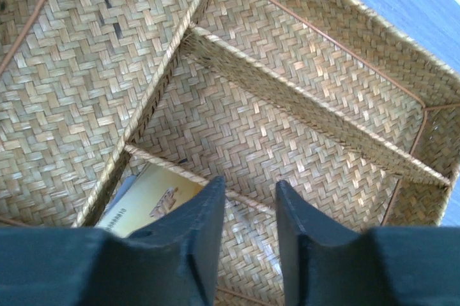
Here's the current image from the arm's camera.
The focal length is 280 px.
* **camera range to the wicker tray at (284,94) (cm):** 21
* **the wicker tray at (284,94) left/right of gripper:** right
